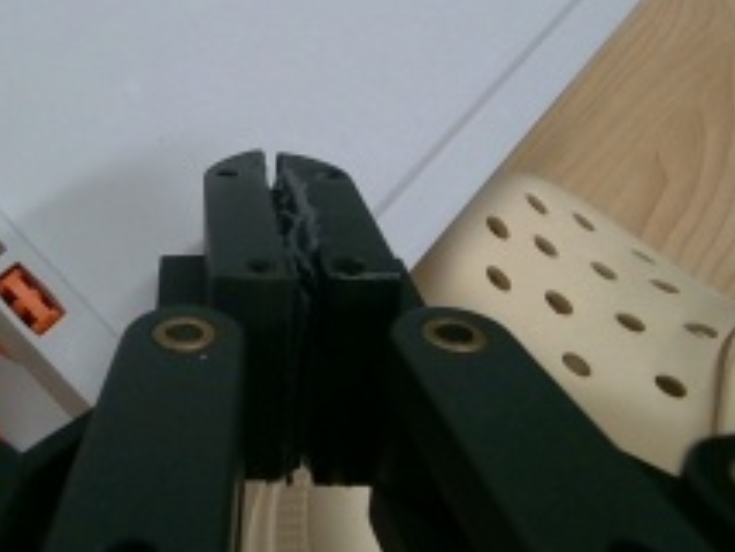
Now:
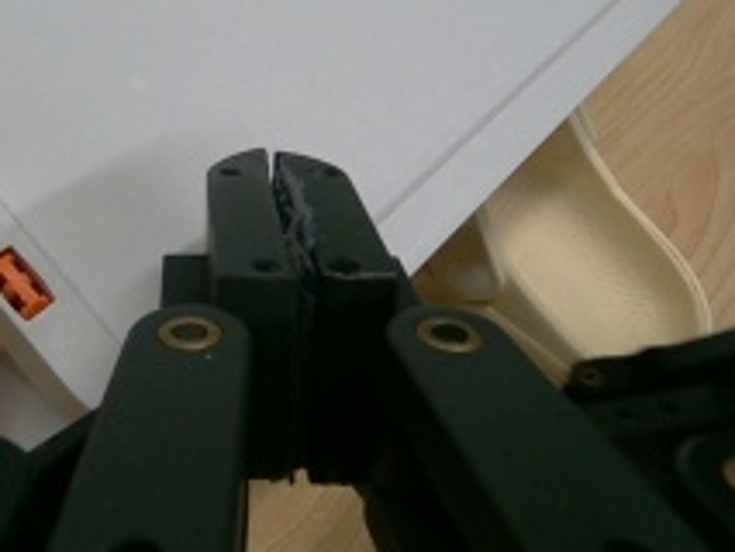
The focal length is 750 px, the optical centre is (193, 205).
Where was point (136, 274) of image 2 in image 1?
[138, 279]
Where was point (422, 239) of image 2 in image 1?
[421, 230]
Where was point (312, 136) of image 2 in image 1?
[306, 129]
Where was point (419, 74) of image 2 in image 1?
[410, 59]
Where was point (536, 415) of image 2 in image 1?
on the gripper
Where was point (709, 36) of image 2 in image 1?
out of view
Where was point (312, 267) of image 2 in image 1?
on the gripper
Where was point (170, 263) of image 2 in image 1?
on the gripper
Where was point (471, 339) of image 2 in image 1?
on the gripper
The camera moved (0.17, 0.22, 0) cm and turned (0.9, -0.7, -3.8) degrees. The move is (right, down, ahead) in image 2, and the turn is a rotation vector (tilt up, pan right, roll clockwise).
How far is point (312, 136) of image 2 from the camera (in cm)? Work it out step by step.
In image 1: (306, 129)
Lens distortion: small
Corrected for the turn = (306, 129) rotated by (-0.9, 0.7, 3.8) degrees = (320, 149)
Parallax in y = 149 − 136 = 13 px
Pixels from centre = 149 − 205 = -56 px
Depth = (focal length × move down − pixels from centre × move ahead) / parallax = (750 × 0.22 − (-56) × 0) / 13 = (165 − 0) / 13 = 165 / 13 = 12.7 cm
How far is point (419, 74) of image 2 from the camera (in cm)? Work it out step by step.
In image 1: (410, 59)
Lens distortion: small
Corrected for the turn = (410, 59) rotated by (-0.9, 0.7, 3.8) degrees = (428, 86)
Parallax in y = 86 − 74 = 12 px
Pixels from centre = 86 − 205 = -119 px
Depth = (focal length × move down − pixels from centre × move ahead) / parallax = (750 × 0.22 − (-119) × 0) / 12 = (165 − 0) / 12 = 165 / 12 = 13.8 cm
